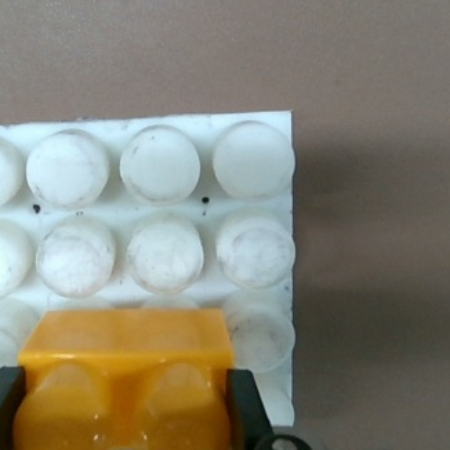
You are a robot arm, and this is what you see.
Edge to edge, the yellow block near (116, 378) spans 0.053 m.
